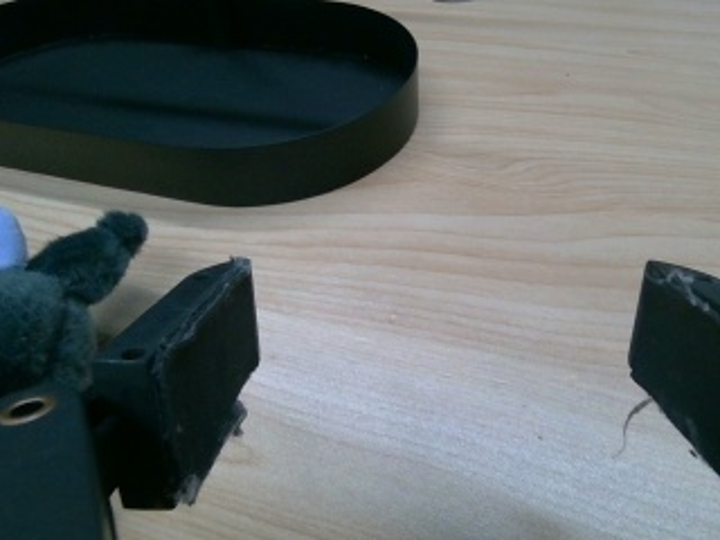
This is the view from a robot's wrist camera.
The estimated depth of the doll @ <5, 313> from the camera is 0.124 m.
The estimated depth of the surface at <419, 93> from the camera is 0.272 m.
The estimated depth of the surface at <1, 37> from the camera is 0.335 m.
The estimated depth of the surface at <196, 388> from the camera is 0.074 m.
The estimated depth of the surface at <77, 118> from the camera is 0.282 m.
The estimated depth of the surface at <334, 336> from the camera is 0.164 m.
